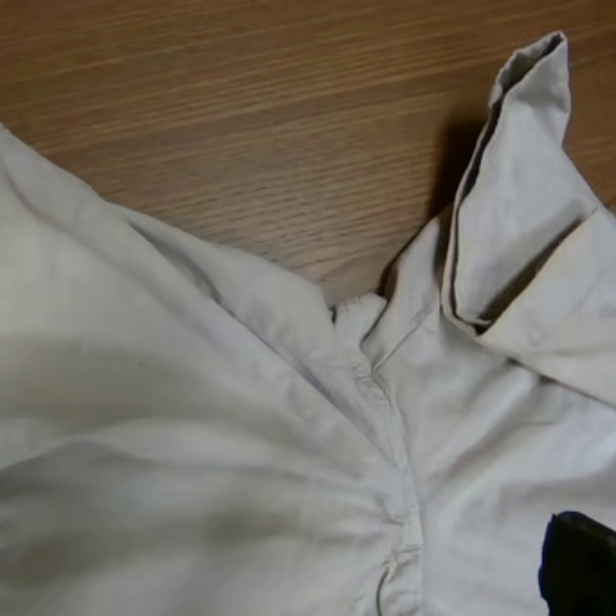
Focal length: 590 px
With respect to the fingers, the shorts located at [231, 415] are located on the left.
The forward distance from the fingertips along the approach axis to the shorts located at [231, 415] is 17.2 cm.
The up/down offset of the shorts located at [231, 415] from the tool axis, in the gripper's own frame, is 9.6 cm down.
